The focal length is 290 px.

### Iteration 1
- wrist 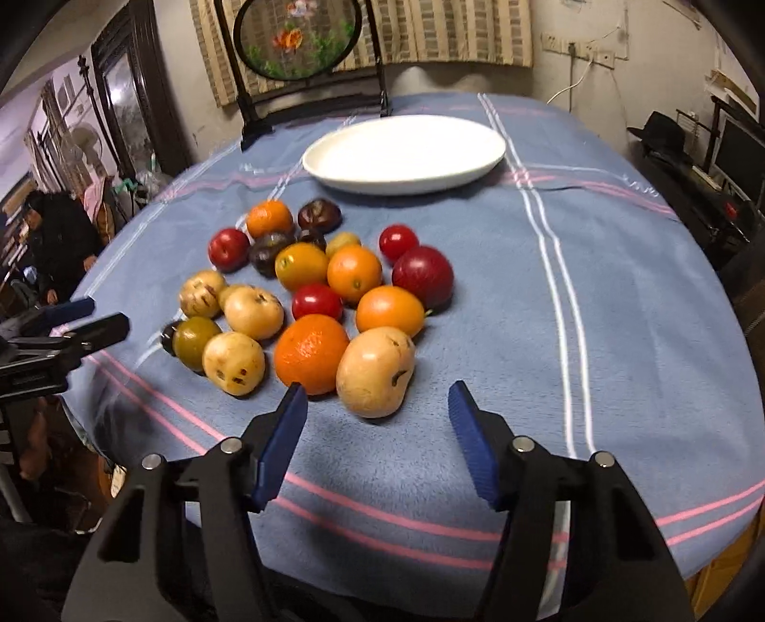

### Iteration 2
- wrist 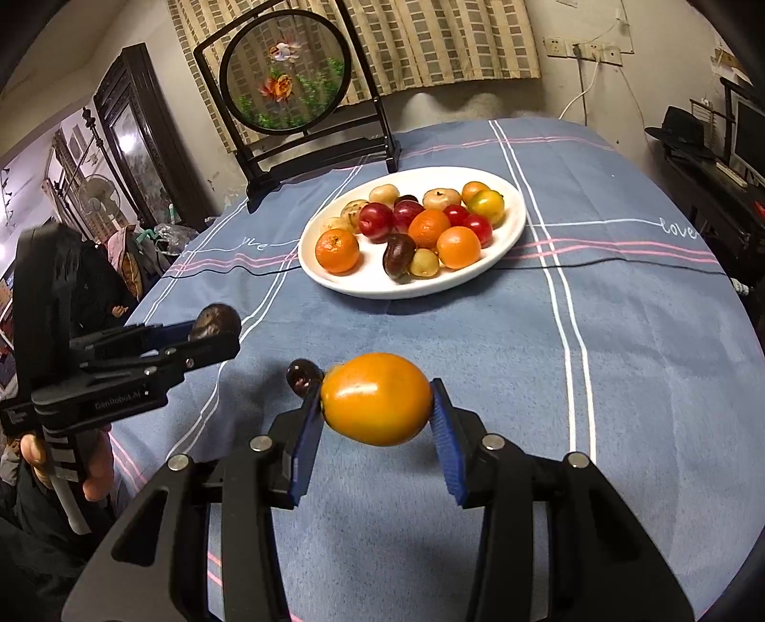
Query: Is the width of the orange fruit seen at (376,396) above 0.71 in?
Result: yes
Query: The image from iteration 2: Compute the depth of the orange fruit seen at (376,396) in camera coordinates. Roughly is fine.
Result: 4 in
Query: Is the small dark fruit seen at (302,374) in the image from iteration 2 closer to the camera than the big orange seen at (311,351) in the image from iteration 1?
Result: no
